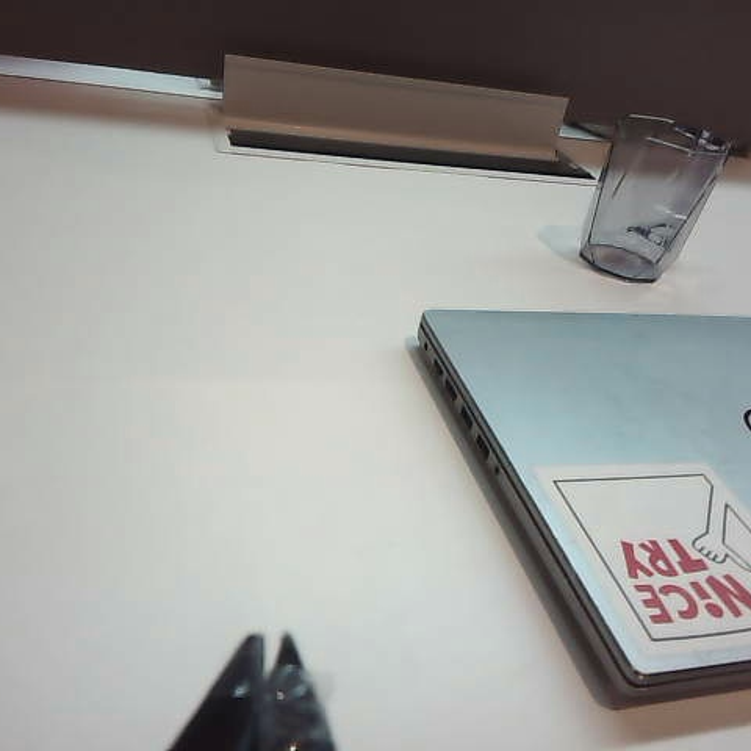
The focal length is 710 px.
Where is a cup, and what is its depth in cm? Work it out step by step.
Position in the image: (664, 165)
Endpoints: (627, 277), (677, 126)
Apparent size = √((677 - 627)² + (277 - 126)²) = 159 px
True size ≈ 11.1 cm
Distance = focal length · true size / apparent size = 710 · 11.1 / 159 = 49.6 cm
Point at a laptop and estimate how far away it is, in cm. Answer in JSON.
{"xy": [650, 446], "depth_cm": 33.8}
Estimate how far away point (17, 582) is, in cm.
25.0
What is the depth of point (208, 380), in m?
0.36
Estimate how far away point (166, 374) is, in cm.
35.8
